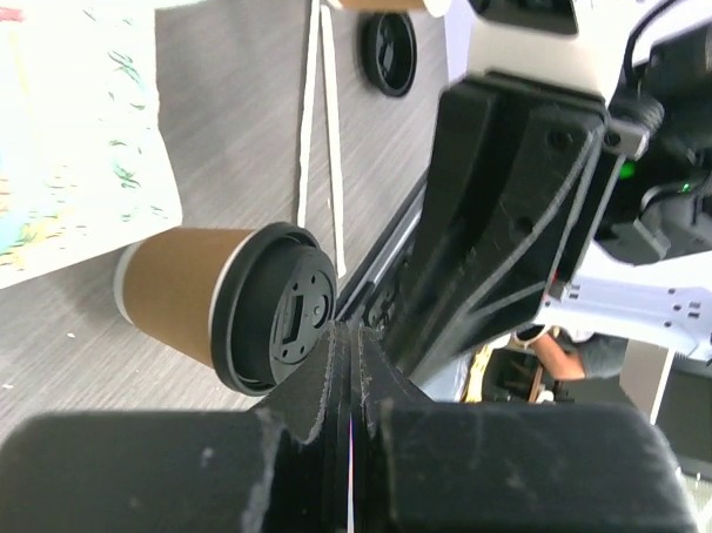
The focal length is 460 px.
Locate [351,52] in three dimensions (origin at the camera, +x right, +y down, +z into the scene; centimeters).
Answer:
(-0.4, -20.0, 43.2)

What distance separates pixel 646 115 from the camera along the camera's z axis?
183 millimetres

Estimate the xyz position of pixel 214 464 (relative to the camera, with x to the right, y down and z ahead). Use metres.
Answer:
(-0.010, 0.014, 0.031)

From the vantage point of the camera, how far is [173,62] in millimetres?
266

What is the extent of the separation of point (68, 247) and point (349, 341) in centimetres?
8.2

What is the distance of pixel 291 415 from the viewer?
0.075 m

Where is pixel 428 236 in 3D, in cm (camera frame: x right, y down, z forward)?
(3.1, -1.3, 19.5)

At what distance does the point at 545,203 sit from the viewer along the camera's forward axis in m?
0.170

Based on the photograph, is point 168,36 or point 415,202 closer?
point 168,36

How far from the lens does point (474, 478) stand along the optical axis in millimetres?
31

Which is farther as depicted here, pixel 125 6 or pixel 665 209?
pixel 665 209

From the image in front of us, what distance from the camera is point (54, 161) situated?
0.393 ft

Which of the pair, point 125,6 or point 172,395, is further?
point 172,395

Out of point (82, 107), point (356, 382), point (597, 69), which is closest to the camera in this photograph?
point (356, 382)

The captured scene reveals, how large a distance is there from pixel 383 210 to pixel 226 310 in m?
0.362

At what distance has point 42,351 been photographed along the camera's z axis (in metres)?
0.226

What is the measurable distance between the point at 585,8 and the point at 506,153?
5.4cm

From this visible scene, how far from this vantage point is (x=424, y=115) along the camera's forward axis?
2.001ft

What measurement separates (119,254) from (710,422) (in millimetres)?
5322

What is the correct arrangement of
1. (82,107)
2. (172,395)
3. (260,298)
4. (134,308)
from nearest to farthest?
(82,107) → (260,298) → (134,308) → (172,395)

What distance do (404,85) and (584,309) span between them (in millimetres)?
302

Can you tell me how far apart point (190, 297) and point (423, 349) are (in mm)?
111

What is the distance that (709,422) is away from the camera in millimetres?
4126
